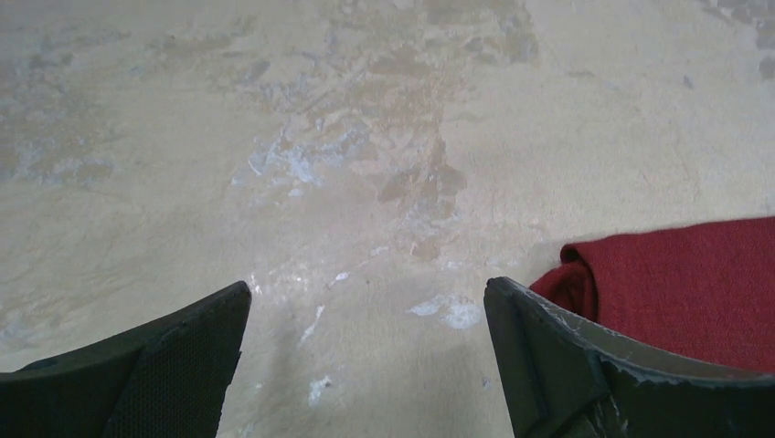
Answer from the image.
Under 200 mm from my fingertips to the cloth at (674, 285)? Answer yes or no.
Yes

